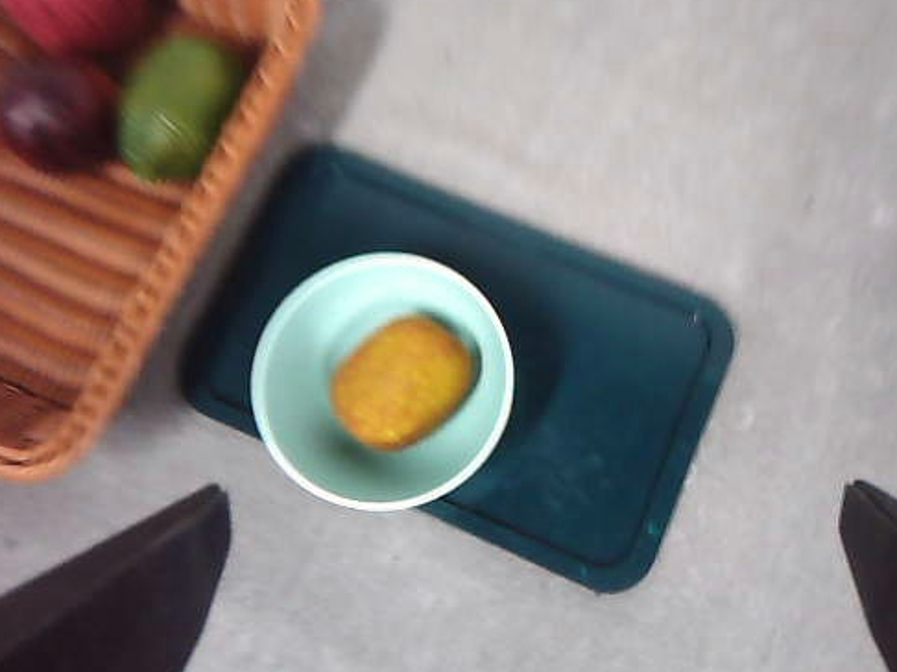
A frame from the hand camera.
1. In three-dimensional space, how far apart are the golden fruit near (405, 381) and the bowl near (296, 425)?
56 millimetres.
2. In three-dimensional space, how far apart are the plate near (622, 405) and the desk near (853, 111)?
220 millimetres.
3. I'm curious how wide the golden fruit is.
68 millimetres.
